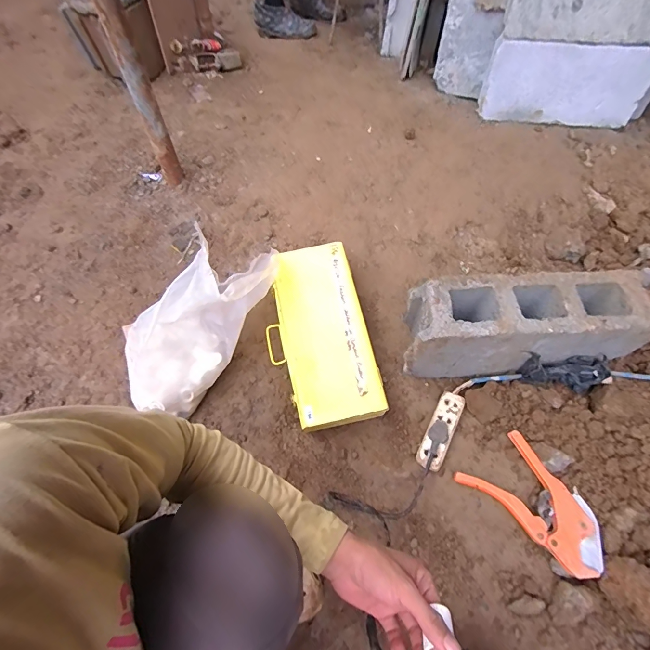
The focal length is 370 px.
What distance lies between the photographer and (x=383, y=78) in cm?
125.6

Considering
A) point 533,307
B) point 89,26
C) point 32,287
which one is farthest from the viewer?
point 89,26

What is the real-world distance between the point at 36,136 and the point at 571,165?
1628 millimetres

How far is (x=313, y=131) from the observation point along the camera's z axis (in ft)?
3.621

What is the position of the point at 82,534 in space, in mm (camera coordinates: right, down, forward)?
(-132, 114, 202)

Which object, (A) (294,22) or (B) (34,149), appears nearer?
(B) (34,149)

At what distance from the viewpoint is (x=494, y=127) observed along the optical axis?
1.083 meters

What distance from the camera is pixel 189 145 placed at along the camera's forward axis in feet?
3.638

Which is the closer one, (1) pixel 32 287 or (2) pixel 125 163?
(1) pixel 32 287

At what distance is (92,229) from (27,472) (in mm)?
1028

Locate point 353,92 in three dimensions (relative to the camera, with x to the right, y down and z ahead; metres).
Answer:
(0.091, -0.750, 1.203)

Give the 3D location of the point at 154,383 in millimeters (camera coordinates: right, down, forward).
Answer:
(-321, 109, 702)

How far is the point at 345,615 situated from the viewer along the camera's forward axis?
1.934 ft

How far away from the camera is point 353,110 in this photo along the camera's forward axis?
3.751ft

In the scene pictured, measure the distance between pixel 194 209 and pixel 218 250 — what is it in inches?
5.74

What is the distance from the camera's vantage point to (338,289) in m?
0.742

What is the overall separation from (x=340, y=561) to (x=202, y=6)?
175.7 cm

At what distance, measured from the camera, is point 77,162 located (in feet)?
3.750

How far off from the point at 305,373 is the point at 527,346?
38.7cm

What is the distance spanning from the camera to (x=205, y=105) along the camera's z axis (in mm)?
1224

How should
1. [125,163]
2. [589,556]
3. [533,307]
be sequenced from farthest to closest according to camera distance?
[125,163] > [533,307] > [589,556]

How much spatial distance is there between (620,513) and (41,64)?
7.568 feet
